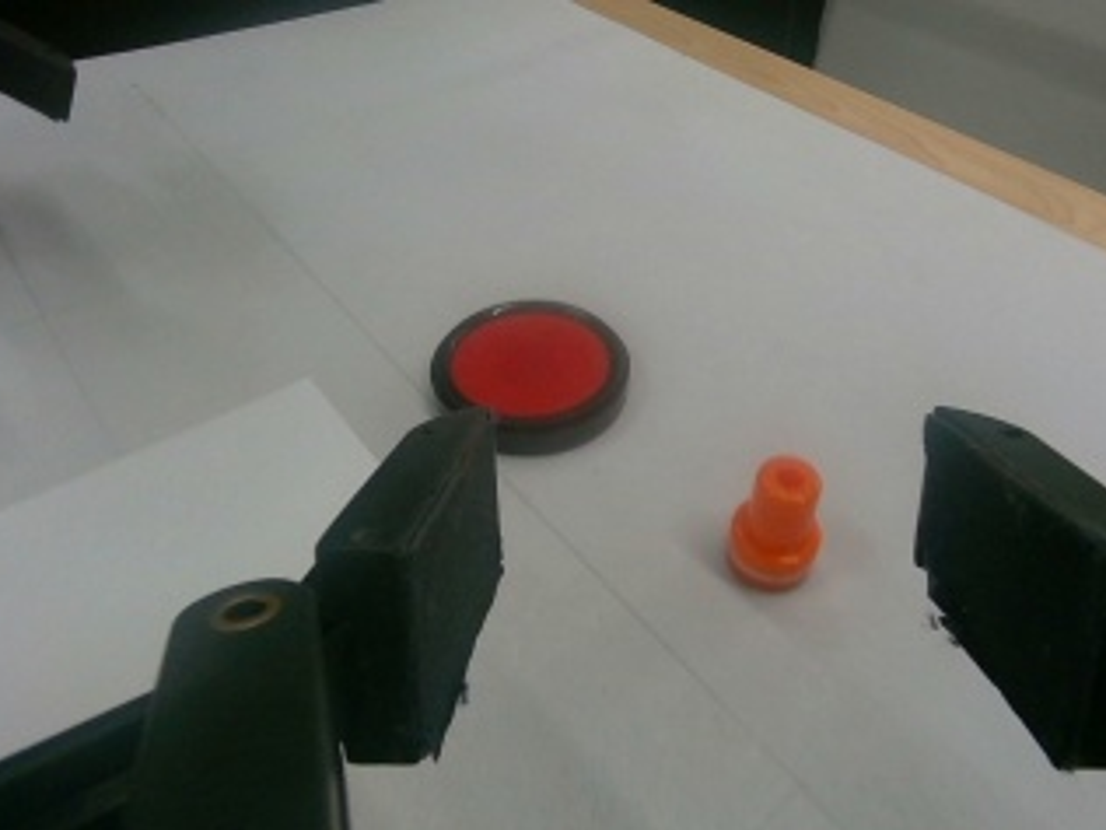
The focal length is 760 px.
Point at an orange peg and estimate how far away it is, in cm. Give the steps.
Location: (775, 520)
Edges: (733, 523), (820, 523)
Span in the image = 820 - 733 = 87 px
Actual span ≈ 2.5 cm
Depth = focal length × actual span / span in the image = 760 × 2.5 / 87 = 21.8 cm
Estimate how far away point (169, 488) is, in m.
0.24
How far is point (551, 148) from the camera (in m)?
0.40
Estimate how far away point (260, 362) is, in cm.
28.0
